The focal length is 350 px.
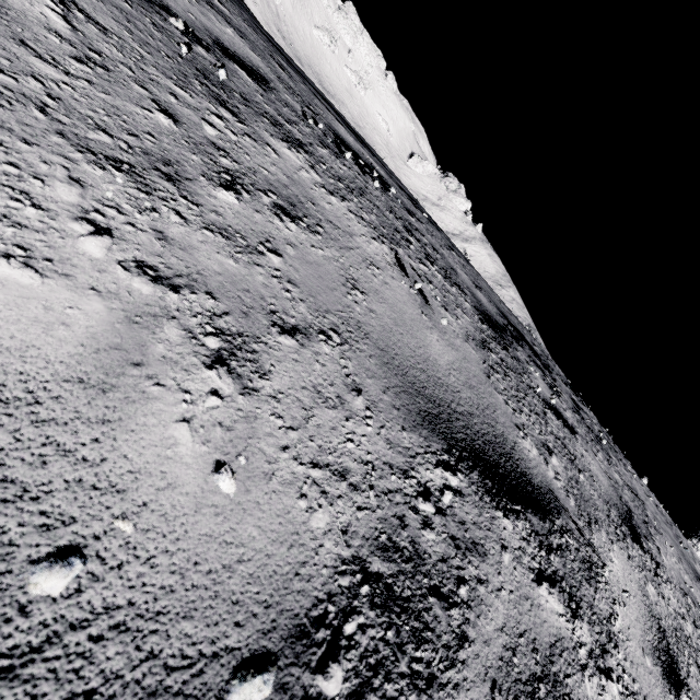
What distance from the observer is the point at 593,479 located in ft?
9.49

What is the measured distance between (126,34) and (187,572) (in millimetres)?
1926

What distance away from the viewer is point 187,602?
0.58m

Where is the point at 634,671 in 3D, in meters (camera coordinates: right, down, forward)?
(1.22, 1.37, 1.50)

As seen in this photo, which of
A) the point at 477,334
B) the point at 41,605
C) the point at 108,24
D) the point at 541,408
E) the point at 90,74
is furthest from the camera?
the point at 541,408

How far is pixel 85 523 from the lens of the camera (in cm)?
54

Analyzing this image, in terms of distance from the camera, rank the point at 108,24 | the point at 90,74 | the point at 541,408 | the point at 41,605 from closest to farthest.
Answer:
the point at 41,605, the point at 90,74, the point at 108,24, the point at 541,408

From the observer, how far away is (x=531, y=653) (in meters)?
1.10

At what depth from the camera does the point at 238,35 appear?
2570 mm

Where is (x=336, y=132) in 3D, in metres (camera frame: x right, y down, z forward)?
(-0.13, -2.05, 3.30)

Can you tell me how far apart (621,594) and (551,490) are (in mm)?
594

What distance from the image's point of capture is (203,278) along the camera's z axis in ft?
3.14

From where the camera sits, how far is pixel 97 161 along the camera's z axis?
3.03 feet

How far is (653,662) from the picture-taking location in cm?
167

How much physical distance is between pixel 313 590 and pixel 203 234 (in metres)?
0.98

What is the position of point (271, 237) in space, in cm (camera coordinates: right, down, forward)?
(-29, -42, 132)

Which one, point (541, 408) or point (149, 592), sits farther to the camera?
point (541, 408)

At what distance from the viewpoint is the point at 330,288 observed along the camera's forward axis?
1423 millimetres

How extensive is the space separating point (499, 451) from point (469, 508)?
53 cm

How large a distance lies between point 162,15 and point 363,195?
1.44 metres

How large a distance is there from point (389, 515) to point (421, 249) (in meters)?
2.56

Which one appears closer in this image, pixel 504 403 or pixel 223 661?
pixel 223 661

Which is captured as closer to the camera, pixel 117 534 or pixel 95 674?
pixel 95 674
